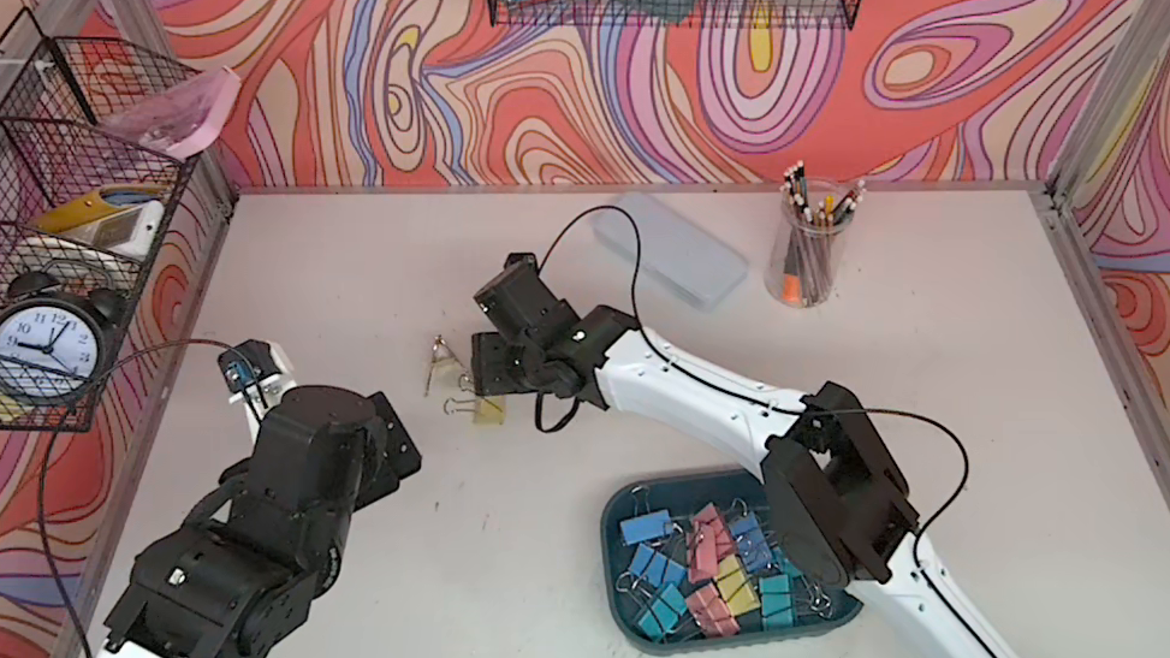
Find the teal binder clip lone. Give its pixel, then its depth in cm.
(663, 615), 84.1 cm
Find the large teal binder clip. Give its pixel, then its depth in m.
(773, 594), 0.857 m
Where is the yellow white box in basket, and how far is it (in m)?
(124, 217), 0.759 m
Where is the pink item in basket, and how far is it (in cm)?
(180, 116), 78.9 cm
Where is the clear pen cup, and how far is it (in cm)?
(808, 236), 101.5 cm
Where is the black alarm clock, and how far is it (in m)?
(45, 344), 0.687 m
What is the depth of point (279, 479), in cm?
51.1
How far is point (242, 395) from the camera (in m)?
0.591
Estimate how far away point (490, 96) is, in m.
1.156
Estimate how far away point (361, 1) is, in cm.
104.7
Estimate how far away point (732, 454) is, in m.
0.672
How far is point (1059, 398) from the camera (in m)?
1.026
